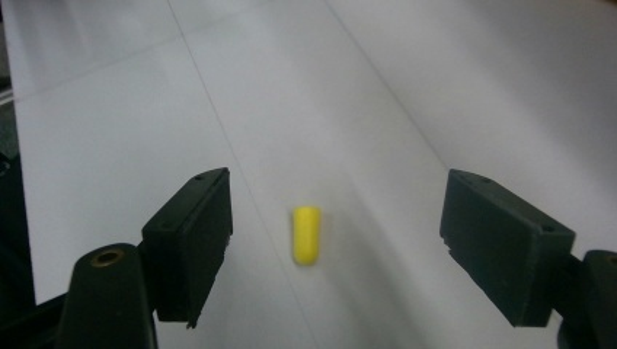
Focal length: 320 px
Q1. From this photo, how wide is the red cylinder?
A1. Not visible

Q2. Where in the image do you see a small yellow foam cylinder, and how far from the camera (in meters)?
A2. x=306, y=234, 0.137 m

